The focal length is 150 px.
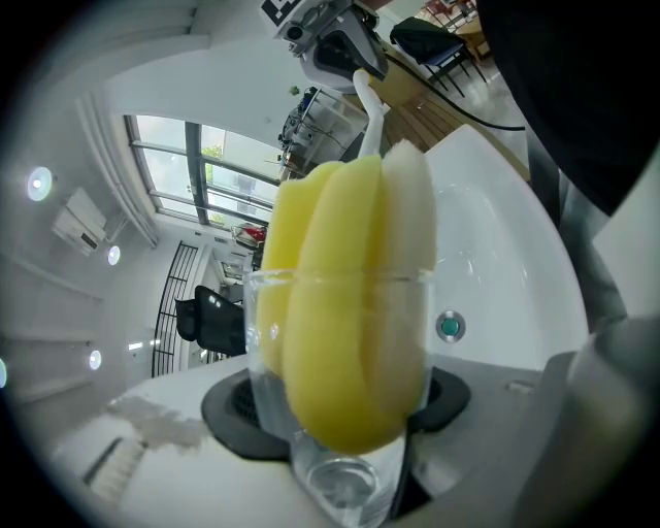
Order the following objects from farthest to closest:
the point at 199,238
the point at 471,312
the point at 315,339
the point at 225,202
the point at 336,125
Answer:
the point at 199,238 > the point at 225,202 > the point at 336,125 > the point at 471,312 > the point at 315,339

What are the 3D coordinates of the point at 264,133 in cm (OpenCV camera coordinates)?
(-105.2, -201.5, 174.1)

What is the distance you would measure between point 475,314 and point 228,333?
113.9cm

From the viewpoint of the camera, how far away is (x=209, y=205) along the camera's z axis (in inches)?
129.83

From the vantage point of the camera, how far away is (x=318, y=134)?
1.571 meters

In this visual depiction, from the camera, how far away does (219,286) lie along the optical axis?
565.6 centimetres

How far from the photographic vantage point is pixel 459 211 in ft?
0.702

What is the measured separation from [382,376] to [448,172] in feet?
1.027

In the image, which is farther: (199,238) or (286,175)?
(199,238)

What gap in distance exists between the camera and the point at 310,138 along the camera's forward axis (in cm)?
137.4

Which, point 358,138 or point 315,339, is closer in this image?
point 315,339

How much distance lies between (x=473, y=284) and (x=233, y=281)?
7.191 meters

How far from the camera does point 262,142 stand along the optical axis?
2.073m

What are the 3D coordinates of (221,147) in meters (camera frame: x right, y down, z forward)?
(-2.099, -2.236, 2.027)

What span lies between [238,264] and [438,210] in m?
6.486

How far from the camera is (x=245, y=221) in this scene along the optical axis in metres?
3.982

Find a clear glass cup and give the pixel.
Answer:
(339, 414)

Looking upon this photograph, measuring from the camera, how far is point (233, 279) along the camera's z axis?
228.94 inches
